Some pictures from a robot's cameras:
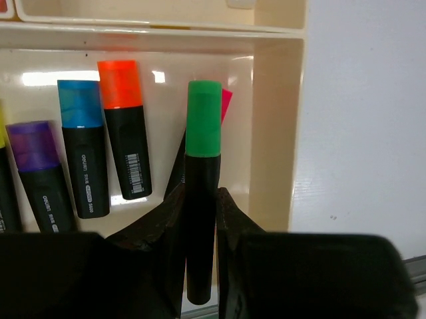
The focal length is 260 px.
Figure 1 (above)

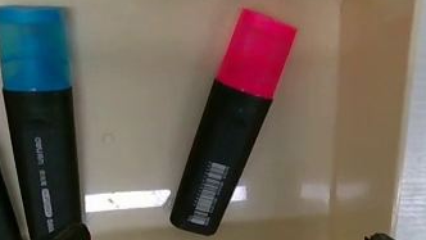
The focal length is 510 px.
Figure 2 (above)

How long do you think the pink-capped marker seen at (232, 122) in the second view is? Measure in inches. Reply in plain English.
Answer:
It measures roughly 4.1 in.
